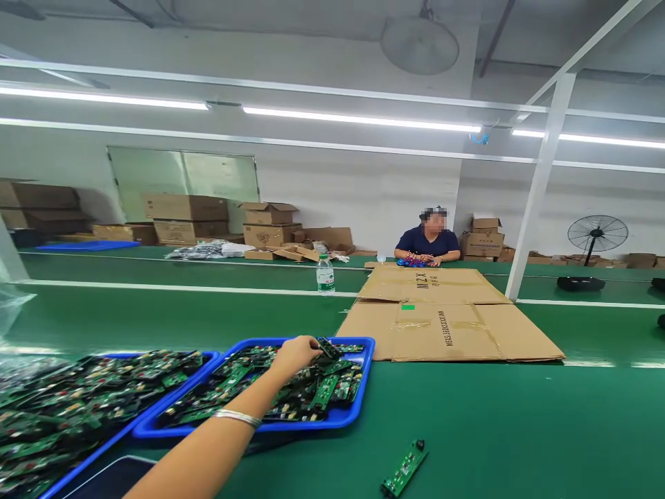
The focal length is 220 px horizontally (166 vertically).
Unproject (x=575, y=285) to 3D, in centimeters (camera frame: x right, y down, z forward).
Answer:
(136.4, 29.7, 85.9)

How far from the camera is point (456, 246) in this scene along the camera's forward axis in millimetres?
1714

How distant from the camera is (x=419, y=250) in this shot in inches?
67.69

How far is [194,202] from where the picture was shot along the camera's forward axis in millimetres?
4959

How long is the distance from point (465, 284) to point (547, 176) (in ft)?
2.441

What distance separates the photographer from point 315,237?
13.554ft

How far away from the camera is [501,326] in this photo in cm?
58.2

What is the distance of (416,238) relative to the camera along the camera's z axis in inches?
66.75

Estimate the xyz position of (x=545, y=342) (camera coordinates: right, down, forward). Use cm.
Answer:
(59.2, 37.5, 46.4)

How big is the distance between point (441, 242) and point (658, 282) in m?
1.542

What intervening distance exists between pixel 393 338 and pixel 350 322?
17.0 centimetres

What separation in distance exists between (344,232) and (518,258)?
3363 millimetres

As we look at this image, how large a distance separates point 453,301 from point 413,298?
6.70 inches

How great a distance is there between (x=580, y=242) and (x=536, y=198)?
3957 millimetres

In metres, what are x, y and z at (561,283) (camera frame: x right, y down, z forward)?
(1.299, 0.283, 0.904)

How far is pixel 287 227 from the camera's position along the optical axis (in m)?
3.610

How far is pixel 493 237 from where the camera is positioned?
9.384ft

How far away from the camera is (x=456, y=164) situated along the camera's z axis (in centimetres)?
232.7
